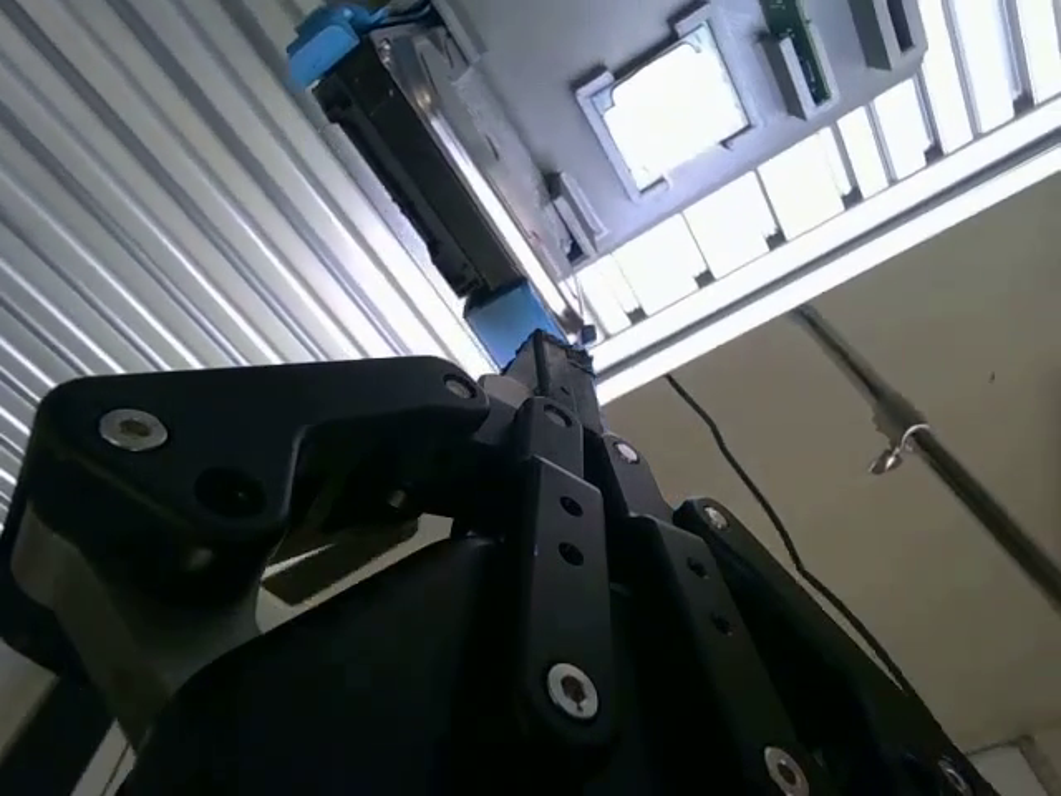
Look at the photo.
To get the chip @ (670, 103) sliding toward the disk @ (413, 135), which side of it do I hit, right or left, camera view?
Right
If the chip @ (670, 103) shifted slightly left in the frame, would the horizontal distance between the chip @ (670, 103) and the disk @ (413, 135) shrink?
Yes
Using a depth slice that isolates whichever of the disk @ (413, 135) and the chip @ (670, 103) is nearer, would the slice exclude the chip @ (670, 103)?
Yes
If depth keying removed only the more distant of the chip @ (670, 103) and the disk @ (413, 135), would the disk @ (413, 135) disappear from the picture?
No
